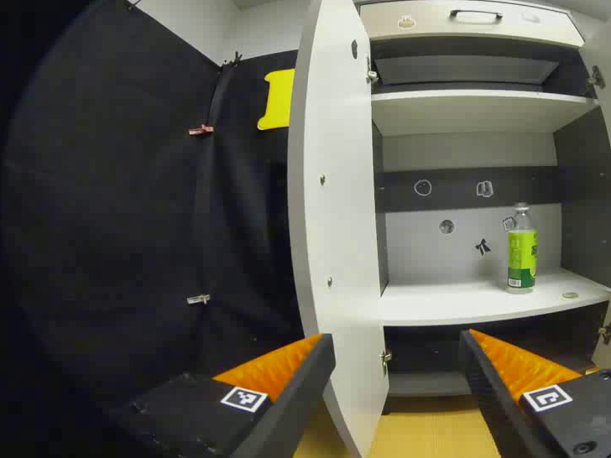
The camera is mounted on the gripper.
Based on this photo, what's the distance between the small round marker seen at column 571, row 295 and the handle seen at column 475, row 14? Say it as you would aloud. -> seventy-one centimetres
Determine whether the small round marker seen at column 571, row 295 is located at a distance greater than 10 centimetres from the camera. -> yes
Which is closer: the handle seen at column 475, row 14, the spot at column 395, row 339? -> the handle seen at column 475, row 14
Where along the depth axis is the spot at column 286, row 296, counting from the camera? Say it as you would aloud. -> one hundred four centimetres
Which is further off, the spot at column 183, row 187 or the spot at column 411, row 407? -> the spot at column 183, row 187
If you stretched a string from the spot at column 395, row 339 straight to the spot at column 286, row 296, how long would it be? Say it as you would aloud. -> forty-nine centimetres
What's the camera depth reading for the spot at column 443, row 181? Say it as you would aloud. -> sixty-three centimetres
